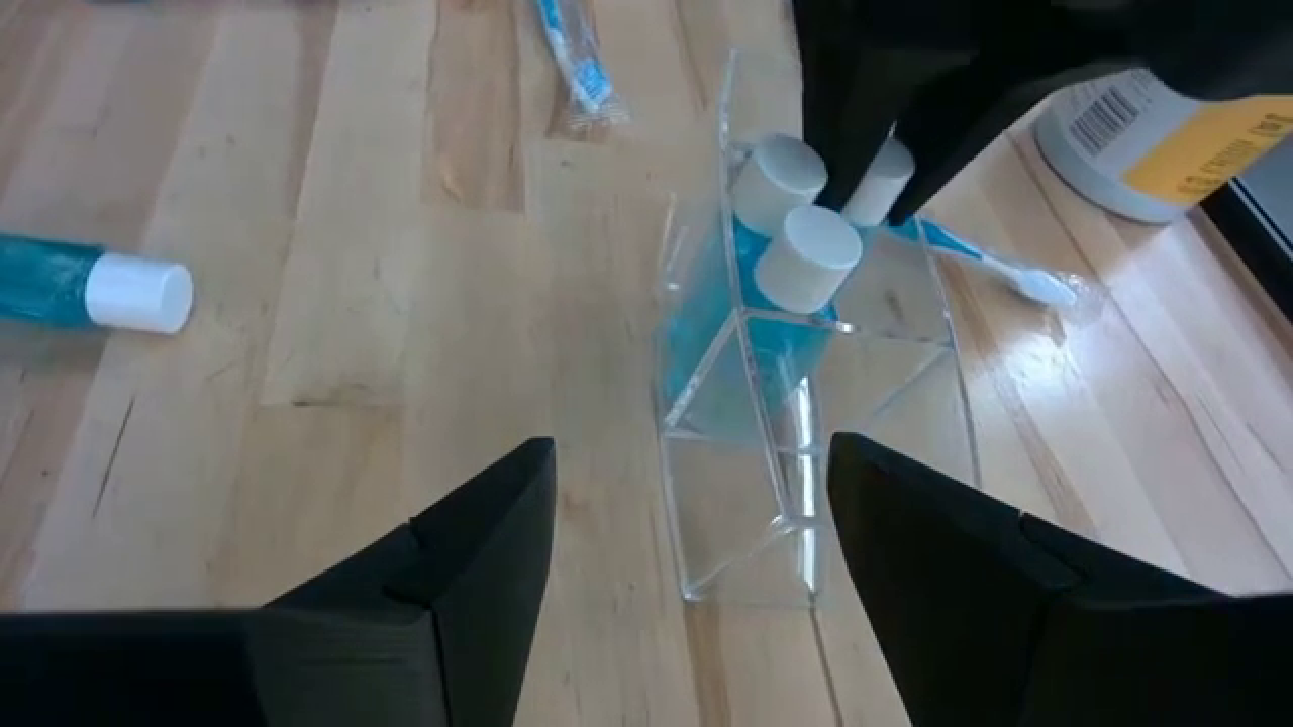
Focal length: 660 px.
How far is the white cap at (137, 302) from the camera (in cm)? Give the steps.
Real size ~ 2.1 cm
Edge pixels: (134, 328), (144, 260)
Apparent size = sqrt((144 - 134)**2 + (328 - 260)**2) = 69 px
Distance = focal length * real size / apparent size = 660 * 2.1 / 69 = 20.1 cm
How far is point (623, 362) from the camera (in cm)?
25.1
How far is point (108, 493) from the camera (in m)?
0.18
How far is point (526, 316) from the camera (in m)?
0.25
